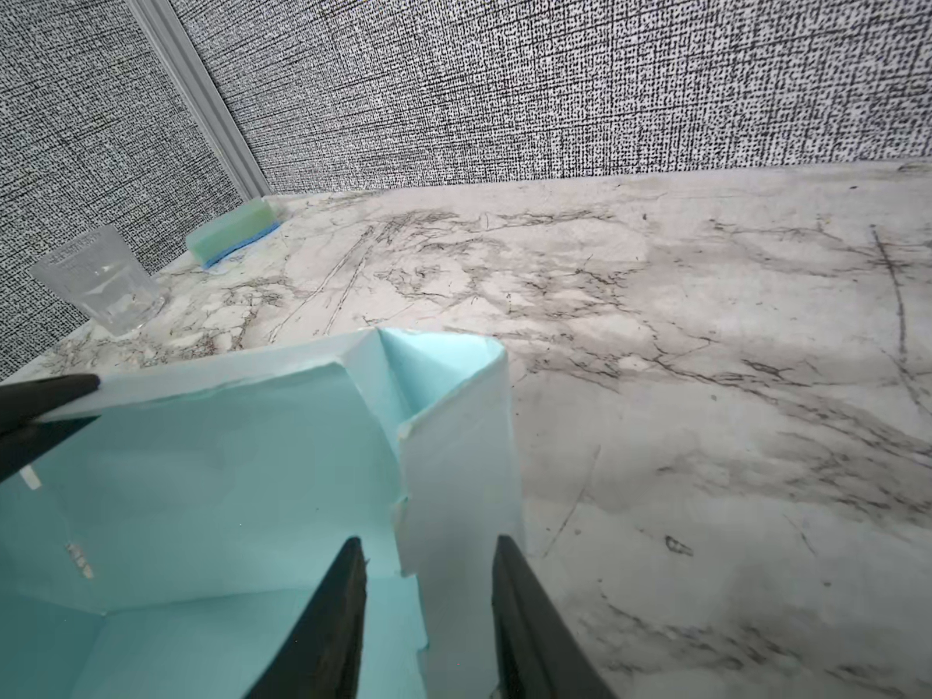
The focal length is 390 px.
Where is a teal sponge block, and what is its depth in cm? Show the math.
Position in the image: (250, 222)
Edges: (193, 253), (272, 209)
Span in the image = √((272 − 193)² + (253 − 209)²) = 90 px
Actual span ≈ 11.0 cm
Distance = focal length × actual span ÷ span in the image = 390 × 11.0 ÷ 90 = 47.7 cm
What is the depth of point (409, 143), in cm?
49.4
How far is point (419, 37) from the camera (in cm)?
41.0
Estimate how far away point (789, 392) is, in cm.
16.6
